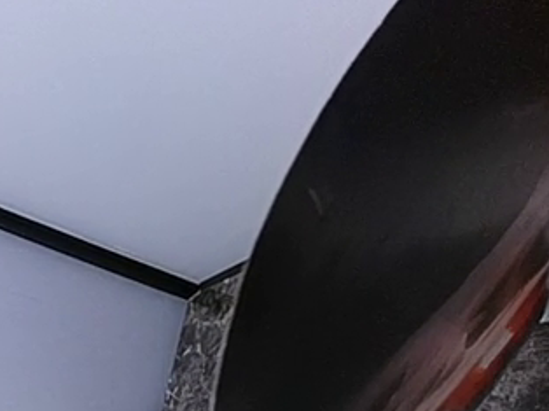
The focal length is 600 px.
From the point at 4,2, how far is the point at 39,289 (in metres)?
0.607

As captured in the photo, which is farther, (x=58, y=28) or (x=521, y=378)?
(x=58, y=28)

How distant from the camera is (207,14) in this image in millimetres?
526

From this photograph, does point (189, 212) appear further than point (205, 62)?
Yes

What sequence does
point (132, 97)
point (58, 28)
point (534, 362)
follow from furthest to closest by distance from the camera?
point (132, 97), point (58, 28), point (534, 362)

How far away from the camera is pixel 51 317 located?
3.291 ft

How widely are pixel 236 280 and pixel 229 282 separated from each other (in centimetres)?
1.9

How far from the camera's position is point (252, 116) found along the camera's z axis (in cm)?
65.0

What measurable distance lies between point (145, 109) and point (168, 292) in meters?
0.544

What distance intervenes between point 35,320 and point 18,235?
0.161 meters

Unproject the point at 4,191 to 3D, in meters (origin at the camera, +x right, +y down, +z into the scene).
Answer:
(-0.451, -0.028, 0.934)

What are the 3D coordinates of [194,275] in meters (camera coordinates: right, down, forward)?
(-0.148, 0.130, 1.103)

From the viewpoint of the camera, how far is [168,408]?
3.235ft

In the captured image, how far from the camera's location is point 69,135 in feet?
2.462

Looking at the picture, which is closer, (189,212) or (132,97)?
(132,97)

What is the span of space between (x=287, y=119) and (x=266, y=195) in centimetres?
16.9

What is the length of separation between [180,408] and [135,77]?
57.0 centimetres

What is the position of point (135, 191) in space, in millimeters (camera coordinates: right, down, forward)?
(-201, -21, 854)

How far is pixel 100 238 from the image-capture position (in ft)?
3.411

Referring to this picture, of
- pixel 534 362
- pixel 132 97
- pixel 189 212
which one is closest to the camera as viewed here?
pixel 534 362

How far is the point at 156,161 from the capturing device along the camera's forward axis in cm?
77.0

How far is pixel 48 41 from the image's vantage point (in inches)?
23.26

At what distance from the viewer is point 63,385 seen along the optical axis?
97.0 cm
